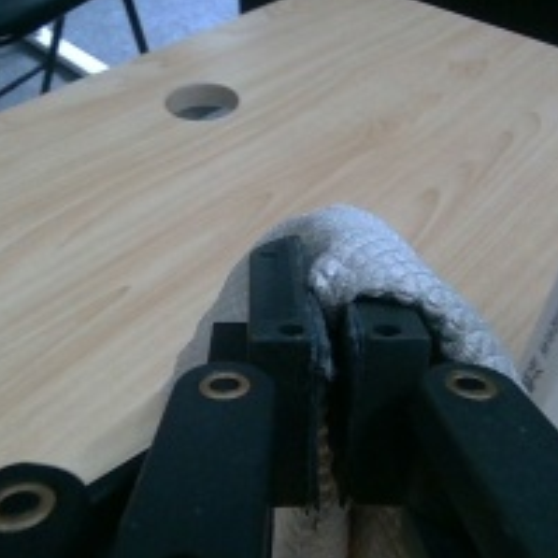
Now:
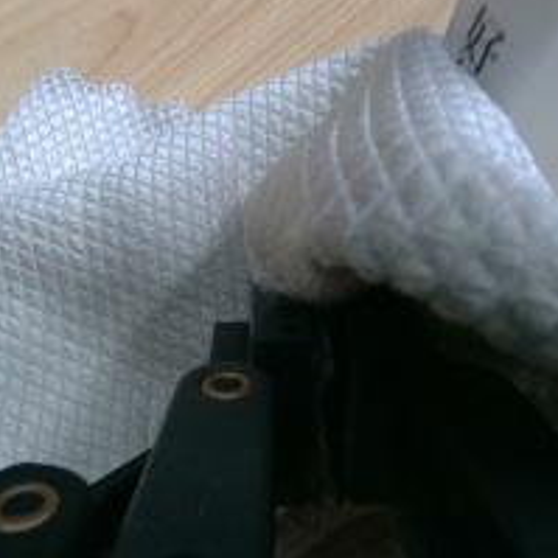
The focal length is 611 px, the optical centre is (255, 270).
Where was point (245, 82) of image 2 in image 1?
hidden
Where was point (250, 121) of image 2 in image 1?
hidden
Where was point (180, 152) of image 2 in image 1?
hidden
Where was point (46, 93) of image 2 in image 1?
hidden
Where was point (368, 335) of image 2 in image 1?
on the gripper
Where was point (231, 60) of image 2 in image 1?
hidden
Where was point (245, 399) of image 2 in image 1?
on the gripper
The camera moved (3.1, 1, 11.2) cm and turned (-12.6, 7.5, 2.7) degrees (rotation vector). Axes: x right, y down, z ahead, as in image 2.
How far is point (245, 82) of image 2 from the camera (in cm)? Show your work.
Same point in image 1: hidden, so can't triangulate
Depth ≈ 16.2 cm
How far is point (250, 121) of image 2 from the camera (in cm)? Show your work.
Same point in image 1: hidden, so can't triangulate
Depth ≈ 12.1 cm
